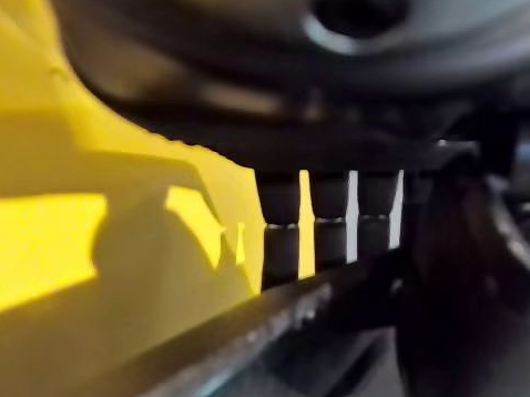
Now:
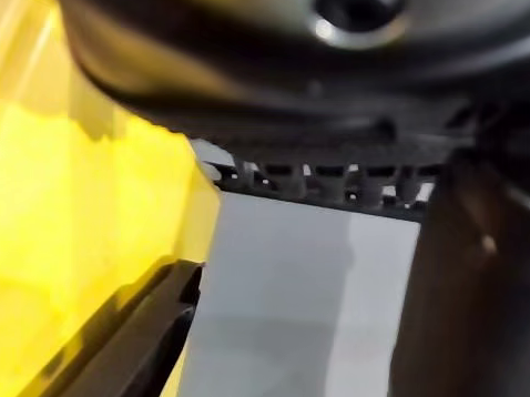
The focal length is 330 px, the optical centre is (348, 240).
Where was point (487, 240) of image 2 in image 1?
on the gripper
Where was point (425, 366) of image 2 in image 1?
on the gripper
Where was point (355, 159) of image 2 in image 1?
on the gripper
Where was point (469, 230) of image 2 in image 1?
on the gripper
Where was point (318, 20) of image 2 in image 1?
moved
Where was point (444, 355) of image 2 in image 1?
on the gripper
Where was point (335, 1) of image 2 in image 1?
on the gripper
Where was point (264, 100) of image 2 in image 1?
on the gripper
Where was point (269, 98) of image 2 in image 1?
on the gripper
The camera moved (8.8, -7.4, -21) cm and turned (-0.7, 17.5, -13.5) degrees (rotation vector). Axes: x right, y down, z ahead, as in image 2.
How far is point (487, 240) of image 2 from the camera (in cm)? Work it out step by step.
Same point in image 1: it moves with the camera, so can't triangulate
Estimated depth ≈ 4.8 cm
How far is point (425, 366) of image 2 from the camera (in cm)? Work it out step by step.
Same point in image 1: it moves with the camera, so can't triangulate
Estimated depth ≈ 6.1 cm
